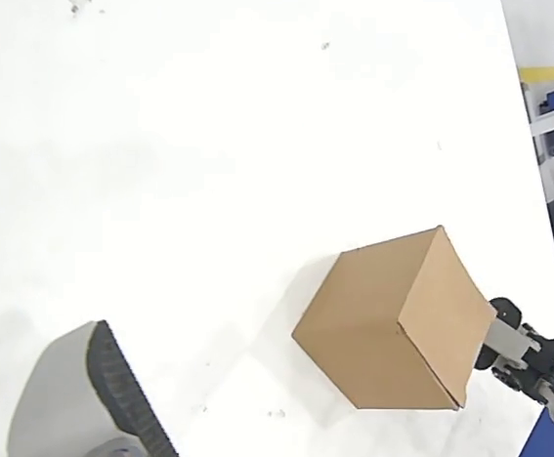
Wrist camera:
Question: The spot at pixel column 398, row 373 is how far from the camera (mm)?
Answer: ~255 millimetres

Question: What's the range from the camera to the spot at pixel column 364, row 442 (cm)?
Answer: ~30.5 centimetres

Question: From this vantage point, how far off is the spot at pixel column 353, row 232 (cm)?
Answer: ~34.8 centimetres

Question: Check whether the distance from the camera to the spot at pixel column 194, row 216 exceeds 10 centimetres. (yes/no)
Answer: yes

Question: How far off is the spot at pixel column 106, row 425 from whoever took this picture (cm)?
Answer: ~8.5 centimetres

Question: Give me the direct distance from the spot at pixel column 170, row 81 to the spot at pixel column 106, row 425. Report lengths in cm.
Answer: ~21.8 centimetres

